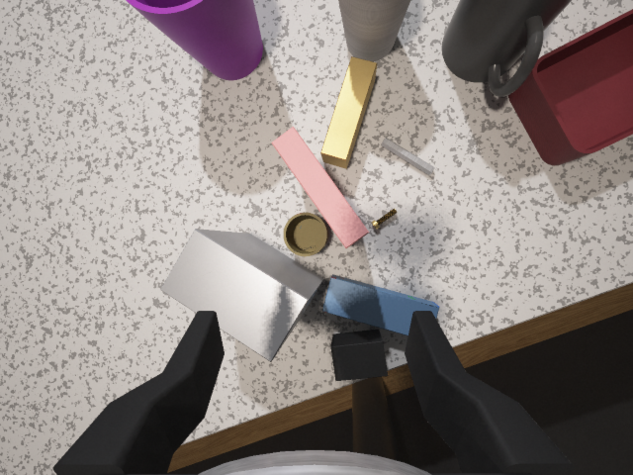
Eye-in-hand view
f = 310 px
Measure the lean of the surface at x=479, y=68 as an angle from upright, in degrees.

0

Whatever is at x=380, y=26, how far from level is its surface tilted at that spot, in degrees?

84

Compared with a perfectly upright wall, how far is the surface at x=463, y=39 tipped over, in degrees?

0

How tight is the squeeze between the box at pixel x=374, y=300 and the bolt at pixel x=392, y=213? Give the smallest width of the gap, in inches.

2.3

